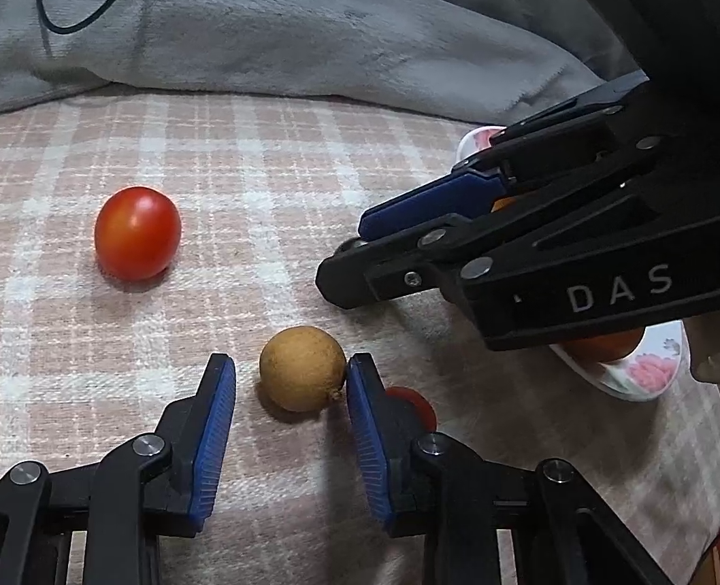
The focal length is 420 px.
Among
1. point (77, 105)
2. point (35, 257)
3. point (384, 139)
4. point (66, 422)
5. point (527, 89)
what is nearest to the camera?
point (66, 422)

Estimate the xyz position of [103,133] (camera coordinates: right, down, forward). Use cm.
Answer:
(-12.0, -7.5, 16.2)

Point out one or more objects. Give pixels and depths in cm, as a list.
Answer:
- tan fruit (301, 368): 11.2 cm

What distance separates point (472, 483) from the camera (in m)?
0.071

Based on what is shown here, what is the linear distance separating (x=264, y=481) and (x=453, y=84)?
0.911 ft

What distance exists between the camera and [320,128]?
0.223m

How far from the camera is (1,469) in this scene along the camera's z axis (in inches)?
3.20

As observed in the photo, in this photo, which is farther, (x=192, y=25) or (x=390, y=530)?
(x=192, y=25)

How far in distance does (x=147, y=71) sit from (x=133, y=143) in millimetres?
48

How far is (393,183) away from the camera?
218 mm

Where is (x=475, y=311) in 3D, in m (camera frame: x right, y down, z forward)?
(0.022, 0.004, 0.079)

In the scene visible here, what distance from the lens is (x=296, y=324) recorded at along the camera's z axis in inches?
5.98

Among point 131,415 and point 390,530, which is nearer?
point 390,530

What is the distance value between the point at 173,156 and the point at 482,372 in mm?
168

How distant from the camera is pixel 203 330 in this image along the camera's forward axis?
5.35 inches

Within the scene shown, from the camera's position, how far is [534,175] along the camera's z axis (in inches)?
5.22

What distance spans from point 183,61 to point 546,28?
1.063 ft

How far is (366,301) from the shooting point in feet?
0.464
